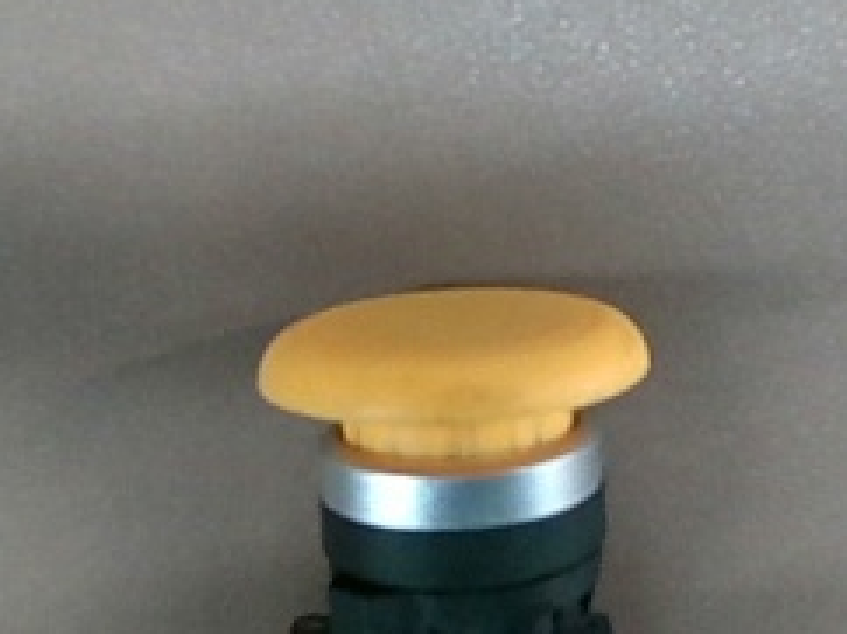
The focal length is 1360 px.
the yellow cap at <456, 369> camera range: 139 mm
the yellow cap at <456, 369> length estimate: 40 mm
